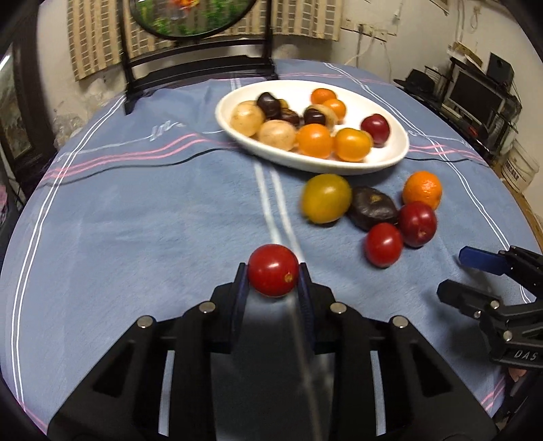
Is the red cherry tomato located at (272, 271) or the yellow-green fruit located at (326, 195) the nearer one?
the red cherry tomato
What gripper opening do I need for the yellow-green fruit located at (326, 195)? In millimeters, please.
Looks like 39 millimeters.
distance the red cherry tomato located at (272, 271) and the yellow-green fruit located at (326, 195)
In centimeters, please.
I get 7.3 centimeters.
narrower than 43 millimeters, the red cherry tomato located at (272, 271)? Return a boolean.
true
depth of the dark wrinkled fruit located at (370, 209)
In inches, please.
Estimated at 6.1 inches.
